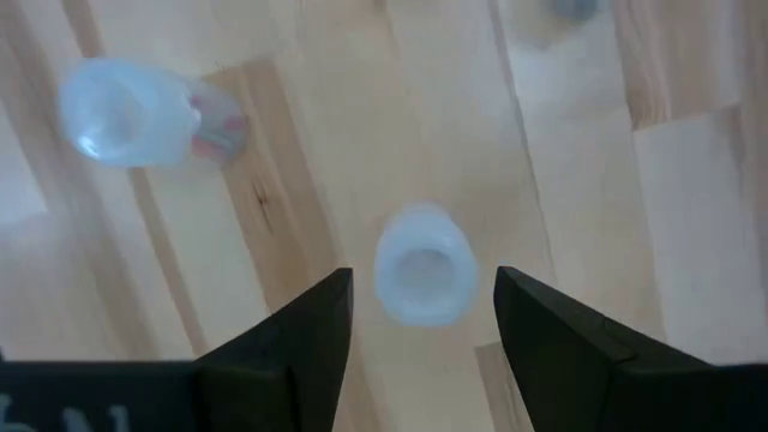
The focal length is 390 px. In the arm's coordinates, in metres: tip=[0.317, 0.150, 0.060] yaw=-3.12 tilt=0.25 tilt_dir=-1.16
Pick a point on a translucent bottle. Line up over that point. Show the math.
Translucent bottle: at (419, 267)
Going straight down, the gripper lands at: (427, 276)
Offset right in the image ≈ -0.002 m
Offset up in the image ≈ 0.003 m
Image right, in the arm's axes = (cos(yaw), sin(yaw)) = (cos(-3.12), sin(-3.12)) = (-1.000, -0.022)
Image up, in the arm's axes = (-sin(yaw), cos(yaw)) = (0.022, -1.000)
Move = offset right × image right + offset up × image up = -0.002 × (-1.000, -0.022) + 0.003 × (0.022, -1.000) = (0.002, -0.003) m
New position = tip + move = (0.317, 0.150) + (0.002, -0.003) = (0.319, 0.147) m
Length of the move = √(0.002² + (-0.003)²) = 0.004 m
Already lined up (within 0.02 m)? 0.004 < 0.02, so yes
